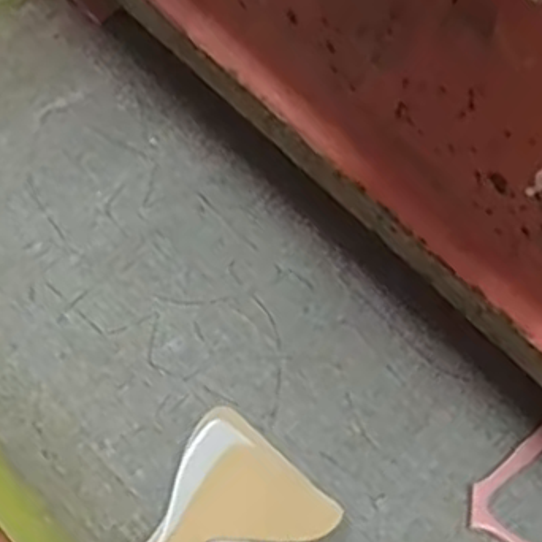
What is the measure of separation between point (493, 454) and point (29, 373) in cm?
26.0

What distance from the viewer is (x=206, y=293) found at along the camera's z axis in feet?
1.788

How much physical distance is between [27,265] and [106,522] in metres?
0.166

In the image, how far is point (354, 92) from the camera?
1.459ft

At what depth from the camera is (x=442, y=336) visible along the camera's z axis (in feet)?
1.746

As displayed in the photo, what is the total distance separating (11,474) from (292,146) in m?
0.224

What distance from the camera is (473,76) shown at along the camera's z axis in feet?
1.232

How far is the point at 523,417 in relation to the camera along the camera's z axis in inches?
19.67

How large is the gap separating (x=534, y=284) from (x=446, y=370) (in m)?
0.125

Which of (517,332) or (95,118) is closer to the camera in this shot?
(517,332)

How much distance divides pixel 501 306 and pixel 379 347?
11.4cm

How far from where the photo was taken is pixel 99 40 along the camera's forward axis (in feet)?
2.086

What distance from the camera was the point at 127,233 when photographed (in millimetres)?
569

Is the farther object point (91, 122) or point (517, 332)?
point (91, 122)

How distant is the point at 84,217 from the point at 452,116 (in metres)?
0.259

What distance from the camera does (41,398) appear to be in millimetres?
512

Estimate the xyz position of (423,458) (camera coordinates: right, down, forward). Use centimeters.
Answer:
(8.3, 10.1, 48.9)

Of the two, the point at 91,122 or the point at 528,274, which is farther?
the point at 91,122

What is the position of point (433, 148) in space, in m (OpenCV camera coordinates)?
(0.072, -0.053, 0.416)

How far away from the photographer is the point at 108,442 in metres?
0.499

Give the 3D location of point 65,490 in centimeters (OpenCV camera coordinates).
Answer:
(-10.7, 11.4, 47.8)
